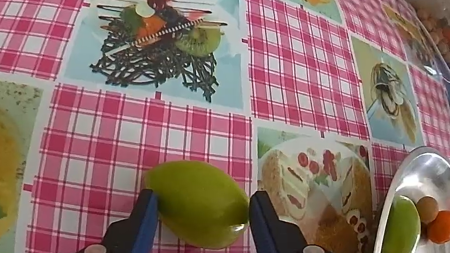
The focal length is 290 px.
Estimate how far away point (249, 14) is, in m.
0.221
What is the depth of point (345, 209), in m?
0.186
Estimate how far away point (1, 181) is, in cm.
12.1
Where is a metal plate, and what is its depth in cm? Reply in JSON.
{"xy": [427, 173], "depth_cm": 21.9}
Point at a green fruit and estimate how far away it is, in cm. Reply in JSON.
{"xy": [203, 204], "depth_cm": 12.2}
